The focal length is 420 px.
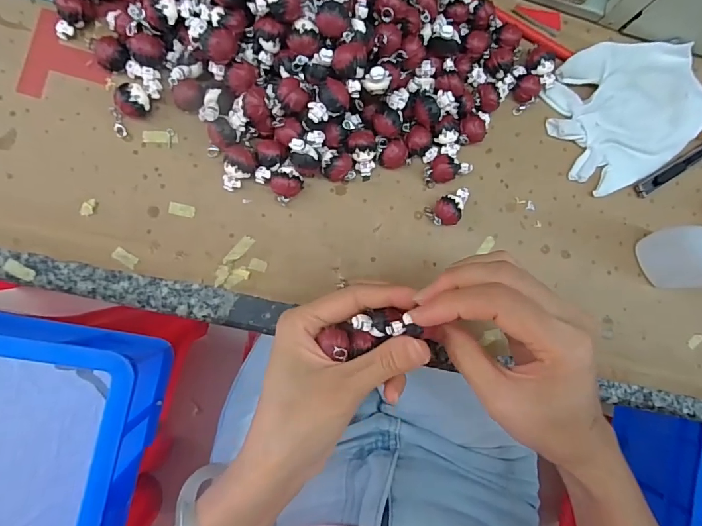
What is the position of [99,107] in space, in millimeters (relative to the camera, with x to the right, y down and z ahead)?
(-162, -101, 290)

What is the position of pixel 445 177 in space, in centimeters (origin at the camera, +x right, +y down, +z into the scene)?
(6.6, -5.9, 28.8)

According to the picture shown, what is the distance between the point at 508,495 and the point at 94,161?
1.436 ft

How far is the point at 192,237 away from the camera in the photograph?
29.0cm

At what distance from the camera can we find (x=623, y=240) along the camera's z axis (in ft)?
1.02

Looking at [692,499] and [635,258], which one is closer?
[635,258]

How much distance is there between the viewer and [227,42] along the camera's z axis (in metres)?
0.25

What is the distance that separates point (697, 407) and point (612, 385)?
0.255 feet

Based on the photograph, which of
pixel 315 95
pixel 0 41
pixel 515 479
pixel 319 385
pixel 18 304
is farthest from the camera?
pixel 18 304

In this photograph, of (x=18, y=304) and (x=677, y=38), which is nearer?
(x=677, y=38)

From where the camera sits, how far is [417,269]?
29.5cm

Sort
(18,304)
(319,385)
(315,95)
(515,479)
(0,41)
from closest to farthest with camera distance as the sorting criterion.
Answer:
(319,385) < (315,95) < (0,41) < (515,479) < (18,304)

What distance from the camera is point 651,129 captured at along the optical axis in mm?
312

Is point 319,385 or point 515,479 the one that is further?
point 515,479

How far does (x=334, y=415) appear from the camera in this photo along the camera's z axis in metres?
0.22

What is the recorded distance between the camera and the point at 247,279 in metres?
0.29

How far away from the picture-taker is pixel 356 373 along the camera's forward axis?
0.734 ft

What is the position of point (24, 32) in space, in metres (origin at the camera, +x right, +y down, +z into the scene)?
(-0.206, -0.147, 0.288)

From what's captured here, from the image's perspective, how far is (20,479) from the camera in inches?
20.42

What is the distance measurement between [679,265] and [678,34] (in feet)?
0.61

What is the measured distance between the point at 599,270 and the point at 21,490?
65.3 centimetres

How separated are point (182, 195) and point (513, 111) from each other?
245 millimetres
